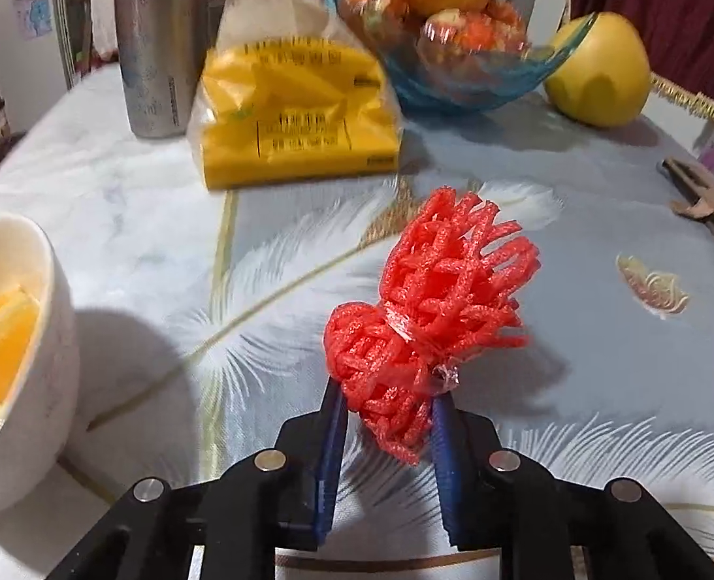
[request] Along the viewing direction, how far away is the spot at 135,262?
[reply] Maybe 18.1 centimetres.
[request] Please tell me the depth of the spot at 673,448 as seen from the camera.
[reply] Looks like 13.0 centimetres.
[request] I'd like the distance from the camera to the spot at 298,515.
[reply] That's 7.0 centimetres.
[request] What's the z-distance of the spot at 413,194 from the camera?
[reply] The camera is 23.1 centimetres from the spot at 413,194.
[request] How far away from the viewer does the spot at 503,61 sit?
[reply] The depth is 24.9 centimetres.
